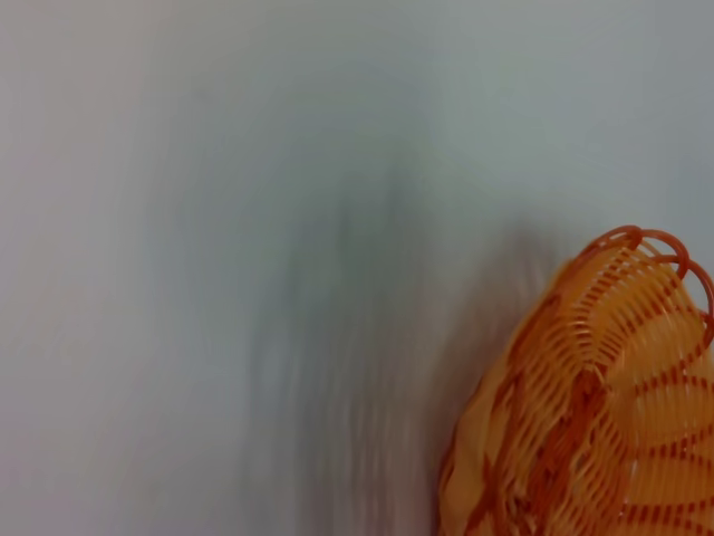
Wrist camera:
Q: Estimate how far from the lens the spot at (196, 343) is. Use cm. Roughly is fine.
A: Approx. 18 centimetres
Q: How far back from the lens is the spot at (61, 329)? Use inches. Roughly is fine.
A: Approx. 6 inches
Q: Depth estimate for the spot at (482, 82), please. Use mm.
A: Approx. 286 millimetres
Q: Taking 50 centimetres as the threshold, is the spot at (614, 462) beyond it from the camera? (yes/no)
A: No
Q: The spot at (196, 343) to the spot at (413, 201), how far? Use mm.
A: Approx. 101 millimetres
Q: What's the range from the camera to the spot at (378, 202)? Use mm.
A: Approx. 234 millimetres
